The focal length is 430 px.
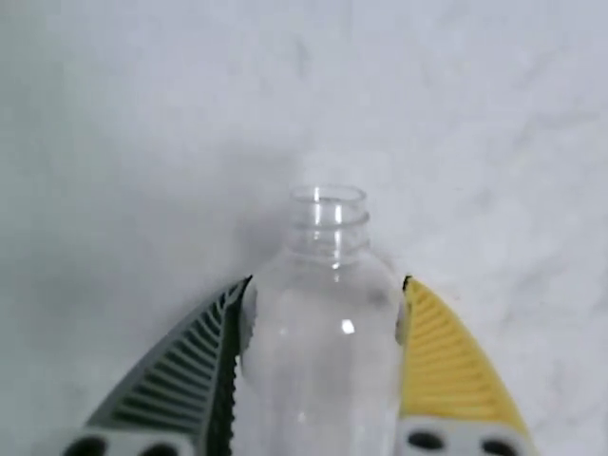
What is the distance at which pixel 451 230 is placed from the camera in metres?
0.123

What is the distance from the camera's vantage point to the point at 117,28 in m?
0.120

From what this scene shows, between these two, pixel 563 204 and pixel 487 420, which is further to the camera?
pixel 563 204

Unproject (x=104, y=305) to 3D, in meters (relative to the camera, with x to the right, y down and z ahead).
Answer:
(-0.063, 0.024, 0.135)

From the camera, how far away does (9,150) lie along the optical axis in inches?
5.07

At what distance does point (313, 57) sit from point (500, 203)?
66 millimetres

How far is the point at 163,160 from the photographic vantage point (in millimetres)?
126

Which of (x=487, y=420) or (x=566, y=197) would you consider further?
(x=566, y=197)

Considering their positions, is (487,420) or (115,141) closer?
(487,420)

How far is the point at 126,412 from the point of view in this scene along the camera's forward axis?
9.4 cm

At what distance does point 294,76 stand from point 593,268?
0.332ft

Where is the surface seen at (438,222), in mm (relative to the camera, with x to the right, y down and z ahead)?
(38, -2, 123)

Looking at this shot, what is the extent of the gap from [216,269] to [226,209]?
1.9 centimetres

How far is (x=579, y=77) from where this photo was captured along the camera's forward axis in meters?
0.114

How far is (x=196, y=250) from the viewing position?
130 millimetres

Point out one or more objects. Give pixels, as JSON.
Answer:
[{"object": "clear bottle", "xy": [328, 332]}]

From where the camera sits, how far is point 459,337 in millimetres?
118

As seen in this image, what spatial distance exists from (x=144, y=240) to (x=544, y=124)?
11.9 centimetres
